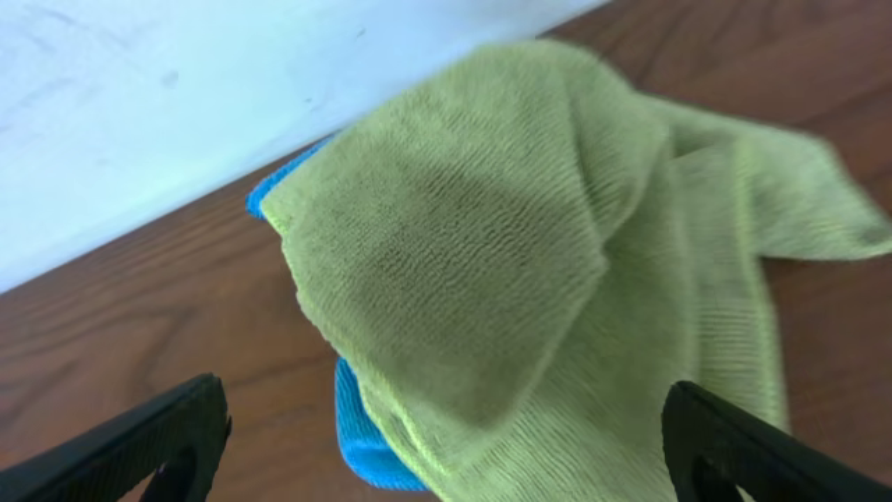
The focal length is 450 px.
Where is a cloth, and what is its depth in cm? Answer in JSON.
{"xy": [527, 227], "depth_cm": 12.5}
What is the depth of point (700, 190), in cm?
15.6
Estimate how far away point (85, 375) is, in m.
0.232
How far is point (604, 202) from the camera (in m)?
0.127
